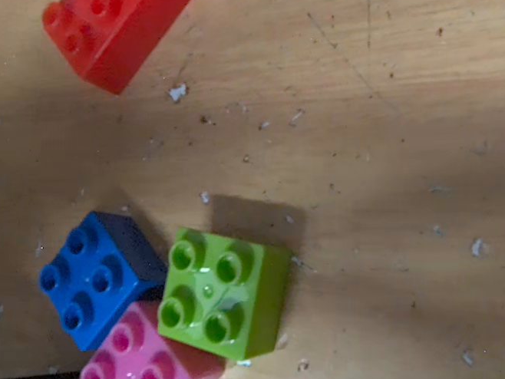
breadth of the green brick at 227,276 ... 36 mm
